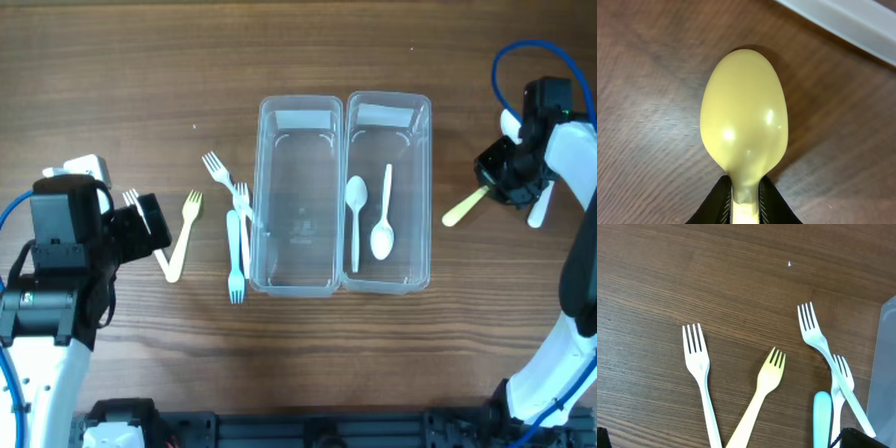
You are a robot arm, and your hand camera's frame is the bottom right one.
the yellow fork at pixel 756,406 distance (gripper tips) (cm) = 18.1
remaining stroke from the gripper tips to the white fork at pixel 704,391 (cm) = 14.9
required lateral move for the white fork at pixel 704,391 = left
